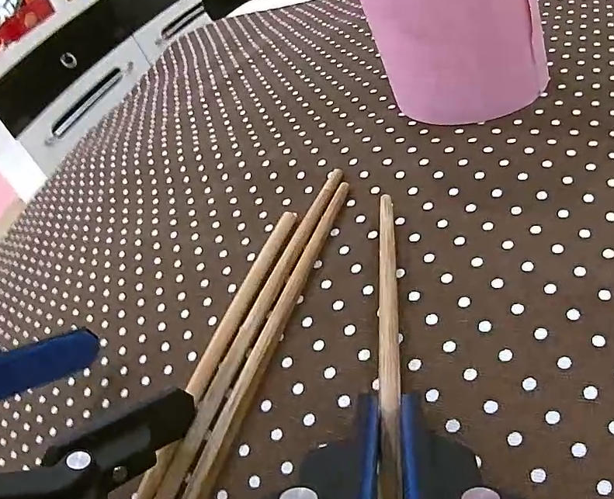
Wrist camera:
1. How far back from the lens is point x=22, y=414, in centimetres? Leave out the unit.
20.6
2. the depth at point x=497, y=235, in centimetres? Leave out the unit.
15.5
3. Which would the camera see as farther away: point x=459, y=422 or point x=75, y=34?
point x=75, y=34
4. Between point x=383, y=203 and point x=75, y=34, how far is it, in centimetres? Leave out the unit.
119.2
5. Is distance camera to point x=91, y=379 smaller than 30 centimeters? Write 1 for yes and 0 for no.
1
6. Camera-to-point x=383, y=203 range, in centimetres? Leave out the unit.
18.8
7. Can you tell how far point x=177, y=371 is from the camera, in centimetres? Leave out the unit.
17.8
